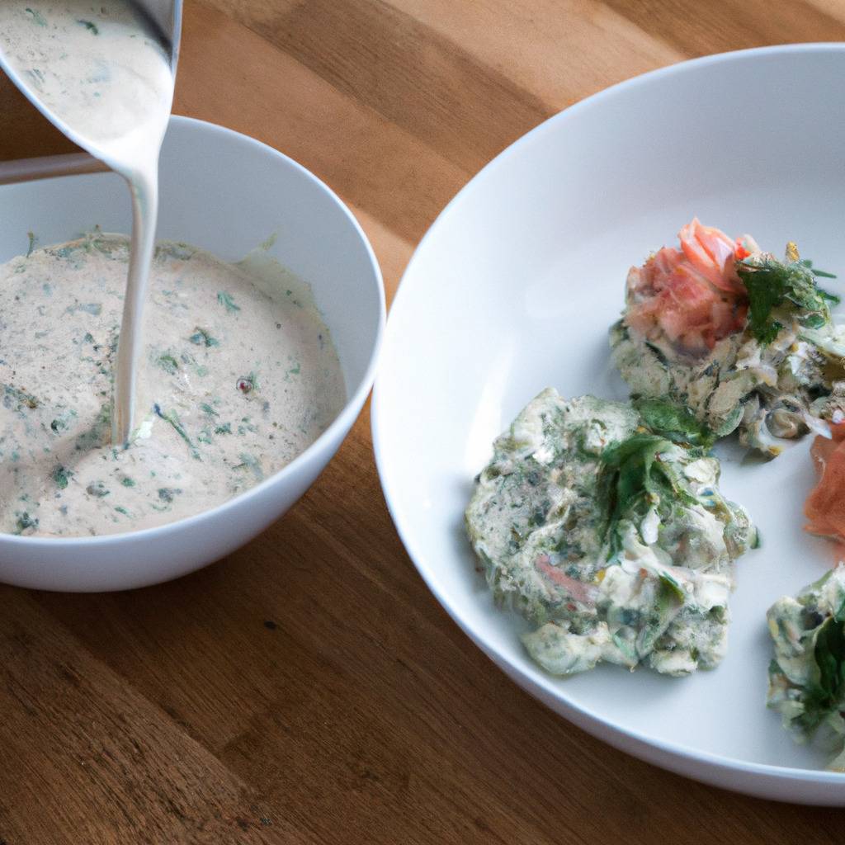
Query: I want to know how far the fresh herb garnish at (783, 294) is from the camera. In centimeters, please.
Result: Around 46.2 cm
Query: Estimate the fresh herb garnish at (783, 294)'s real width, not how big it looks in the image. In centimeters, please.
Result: Around 2.8 cm
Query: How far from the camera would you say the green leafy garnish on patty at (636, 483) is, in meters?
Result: Around 0.427 m
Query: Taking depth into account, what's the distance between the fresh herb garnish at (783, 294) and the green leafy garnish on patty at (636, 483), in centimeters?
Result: Around 7.8 cm
